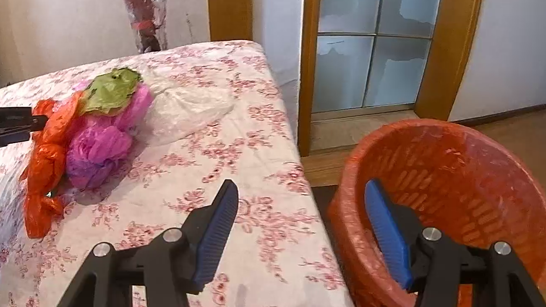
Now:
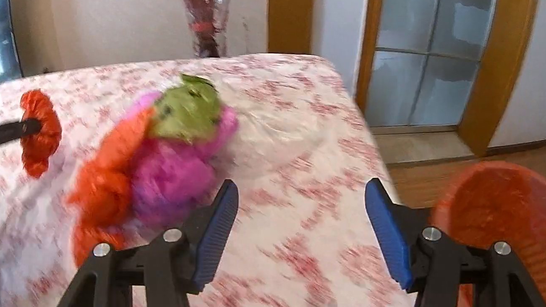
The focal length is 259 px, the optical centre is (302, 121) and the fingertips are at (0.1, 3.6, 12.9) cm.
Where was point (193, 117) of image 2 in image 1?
[112, 94]
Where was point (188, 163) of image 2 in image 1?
[106, 130]
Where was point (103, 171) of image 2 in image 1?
[44, 144]
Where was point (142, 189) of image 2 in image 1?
[73, 156]
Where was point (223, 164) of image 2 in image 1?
[142, 135]
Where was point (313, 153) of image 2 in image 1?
[222, 120]
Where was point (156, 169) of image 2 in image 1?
[82, 138]
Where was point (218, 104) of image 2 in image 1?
[135, 83]
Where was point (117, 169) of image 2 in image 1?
[55, 142]
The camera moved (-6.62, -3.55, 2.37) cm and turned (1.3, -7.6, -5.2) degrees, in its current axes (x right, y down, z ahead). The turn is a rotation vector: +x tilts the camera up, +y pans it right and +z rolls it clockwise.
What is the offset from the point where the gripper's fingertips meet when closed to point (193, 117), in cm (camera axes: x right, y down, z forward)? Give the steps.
In image 1: (112, 94)
Lens distortion: too large to triangulate
Estimated depth ≈ 21.1 cm
Right of the camera ≈ -9.4 cm
Down from the camera ≈ -0.3 cm
From the fingertips = (right, down, depth) − fingertips = (-9.4, -0.3, 21.1) − (0.1, 3.6, 12.9) = (-9.5, -3.9, 8.2) cm
Between the fingers? no
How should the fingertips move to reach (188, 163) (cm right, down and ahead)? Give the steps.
In image 1: (106, 130)
Lens distortion: too large to triangulate
Estimated depth ≈ 18.7 cm
Right of the camera ≈ -8.9 cm
Down from the camera ≈ 3.3 cm
From the fingertips = (right, down, depth) − fingertips = (-8.9, 3.3, 18.7) − (0.1, 3.6, 12.9) = (-9.0, -0.3, 5.8) cm
Between the fingers? no
